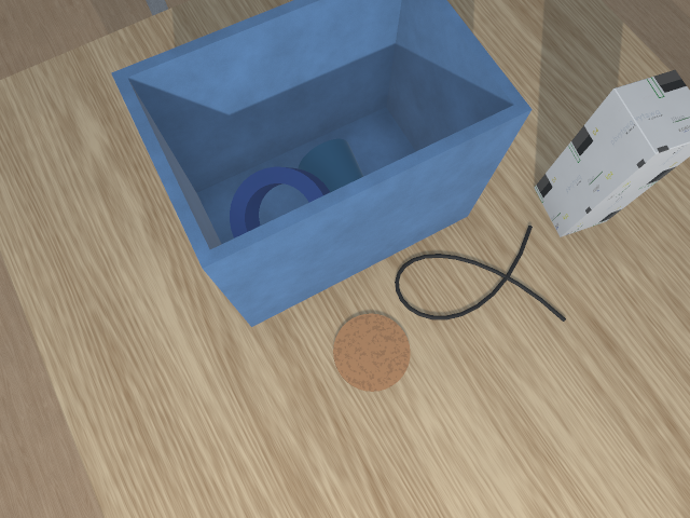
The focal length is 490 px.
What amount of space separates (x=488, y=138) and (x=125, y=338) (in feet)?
1.47

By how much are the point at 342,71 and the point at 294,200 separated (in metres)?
0.16

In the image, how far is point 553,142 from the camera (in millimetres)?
661

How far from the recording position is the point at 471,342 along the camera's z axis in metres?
0.57

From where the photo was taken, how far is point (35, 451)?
1.31m

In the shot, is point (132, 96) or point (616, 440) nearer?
point (132, 96)

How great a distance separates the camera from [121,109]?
2.197 ft

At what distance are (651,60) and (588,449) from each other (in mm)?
550

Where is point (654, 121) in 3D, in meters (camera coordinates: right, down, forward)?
(0.277, -0.123, 0.440)

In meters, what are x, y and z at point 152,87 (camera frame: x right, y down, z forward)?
(-0.174, -0.154, 0.445)

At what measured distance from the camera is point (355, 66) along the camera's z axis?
0.56 m

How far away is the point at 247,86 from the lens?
0.50 meters

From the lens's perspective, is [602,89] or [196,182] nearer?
[196,182]

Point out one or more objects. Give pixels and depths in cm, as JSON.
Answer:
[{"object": "box", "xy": [619, 152], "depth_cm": 47.1}, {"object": "coaster", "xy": [371, 352], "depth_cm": 56.2}]

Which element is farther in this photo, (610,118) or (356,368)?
(356,368)

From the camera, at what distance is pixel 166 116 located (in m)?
0.48

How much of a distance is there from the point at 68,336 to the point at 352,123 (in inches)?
17.18

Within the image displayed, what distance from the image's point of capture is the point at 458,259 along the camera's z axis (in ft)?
1.97
